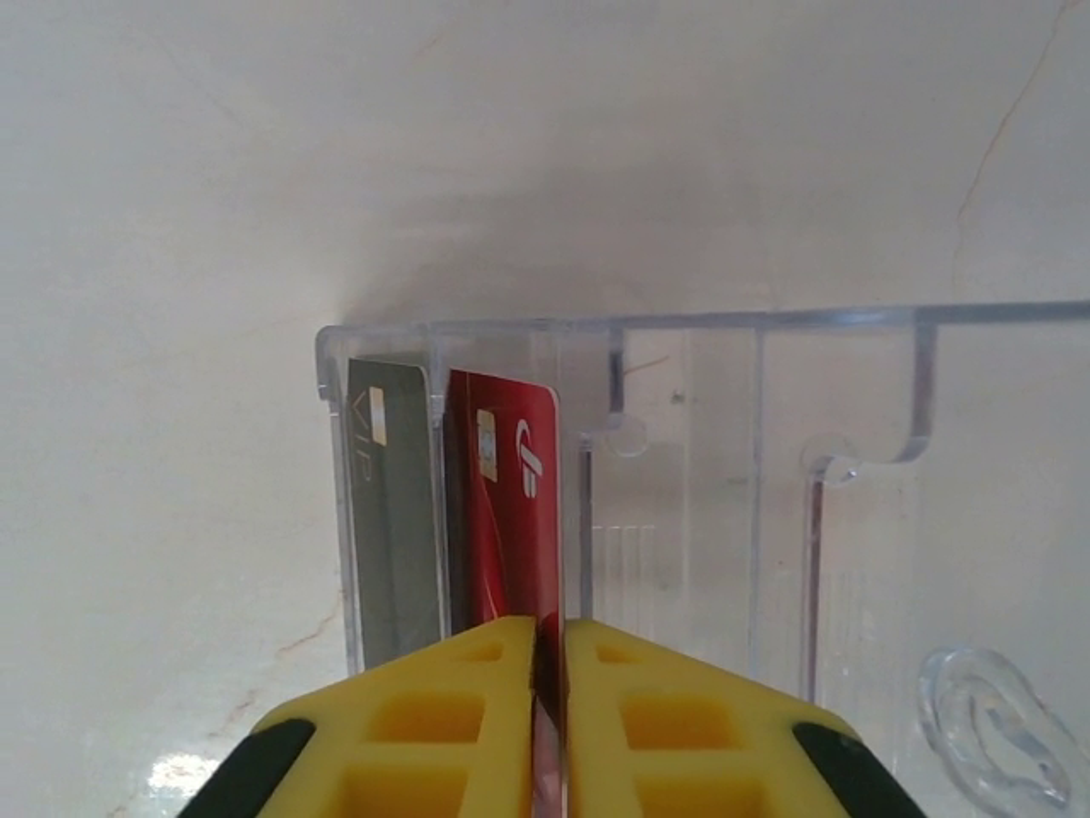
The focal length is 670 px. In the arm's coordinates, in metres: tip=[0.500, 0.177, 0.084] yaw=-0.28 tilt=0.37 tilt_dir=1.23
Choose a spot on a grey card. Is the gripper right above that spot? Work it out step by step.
Grey card: pixel (392, 510)
Where the gripper would land: (542, 524)
Error right in the image ≈ -0.030 m
Error up in the image ≈ 0.009 m
Image right, in the arm's axes = (cos(yaw), sin(yaw)) = (cos(-0.28), sin(-0.28)) = (0.961, -0.276)
Image up, in the arm's axes = (-sin(yaw), cos(yaw)) = (0.276, 0.961)
Move = error right × image right + error up × image up = -0.030 × (0.961, -0.276) + 0.009 × (0.276, 0.961) = (-0.026, 0.017) m
Target = tip + move = (0.500, 0.177) + (-0.026, 0.017) = (0.474, 0.194) m
Distance to move = √((-0.026)² + 0.017²) = 0.031 m
Lined up (within 0.02 m)? 0.031 ≥ 0.02, so no
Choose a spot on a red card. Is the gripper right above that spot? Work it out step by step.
Red card: pixel (506, 510)
Where the gripper would land: (542, 524)
Error right in the image ≈ -0.006 m
Error up in the image ≈ 0.018 m
Image right, in the arm's axes = (cos(yaw), sin(yaw)) = (cos(-0.28), sin(-0.28)) = (0.961, -0.276)
Image up, in the arm's axes = (-sin(yaw), cos(yaw)) = (0.276, 0.961)
Move = error right × image right + error up × image up = -0.006 × (0.961, -0.276) + 0.018 × (0.276, 0.961) = (-0.001, 0.019) m
Target = tip + move = (0.500, 0.177) + (-0.001, 0.019) = (0.499, 0.196) m
Distance to move = √((-0.001)² + 0.019²) = 0.019 m
Lined up (within 0.02 m)? 0.019 < 0.02, so yes
